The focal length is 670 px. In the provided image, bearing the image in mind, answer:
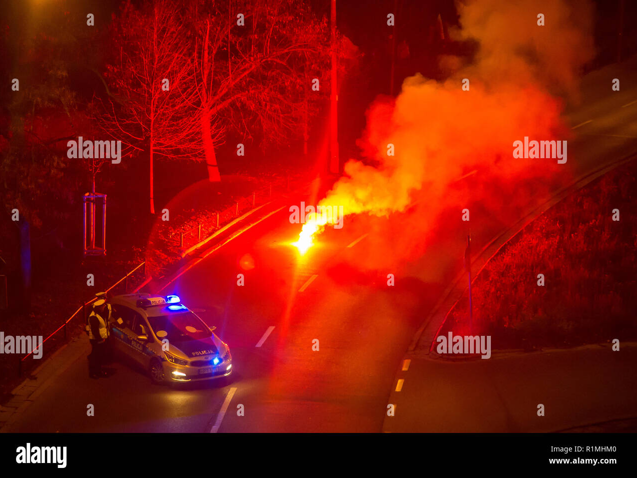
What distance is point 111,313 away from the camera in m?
15.5

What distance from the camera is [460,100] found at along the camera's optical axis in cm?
2635

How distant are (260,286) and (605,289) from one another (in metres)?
9.94

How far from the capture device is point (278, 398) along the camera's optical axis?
13.2m

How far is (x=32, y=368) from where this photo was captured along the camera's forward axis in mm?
14651

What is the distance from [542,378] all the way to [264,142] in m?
21.0

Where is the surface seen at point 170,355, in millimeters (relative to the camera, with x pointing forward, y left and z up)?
(13654, 3026, -2372)

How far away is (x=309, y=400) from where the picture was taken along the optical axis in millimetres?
13132

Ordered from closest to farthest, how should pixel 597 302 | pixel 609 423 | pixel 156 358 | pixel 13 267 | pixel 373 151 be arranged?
1. pixel 609 423
2. pixel 156 358
3. pixel 597 302
4. pixel 13 267
5. pixel 373 151

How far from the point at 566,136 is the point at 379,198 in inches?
478

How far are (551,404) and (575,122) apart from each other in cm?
2568

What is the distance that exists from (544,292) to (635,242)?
4.61 meters

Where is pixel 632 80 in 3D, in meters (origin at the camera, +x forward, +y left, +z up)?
(41.69, -19.56, 9.87)

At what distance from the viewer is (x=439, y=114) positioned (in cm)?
2674

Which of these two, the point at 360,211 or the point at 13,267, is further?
the point at 360,211

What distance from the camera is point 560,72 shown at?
28.0 meters

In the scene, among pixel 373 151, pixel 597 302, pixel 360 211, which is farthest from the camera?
pixel 373 151

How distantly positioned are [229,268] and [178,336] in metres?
7.38

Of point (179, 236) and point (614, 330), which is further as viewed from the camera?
point (179, 236)

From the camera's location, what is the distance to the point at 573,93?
1445 inches

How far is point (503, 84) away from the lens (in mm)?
25977

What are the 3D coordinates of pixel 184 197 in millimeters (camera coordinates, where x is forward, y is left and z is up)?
(28325, 5663, 1760)

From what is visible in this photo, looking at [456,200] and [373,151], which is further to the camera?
[373,151]
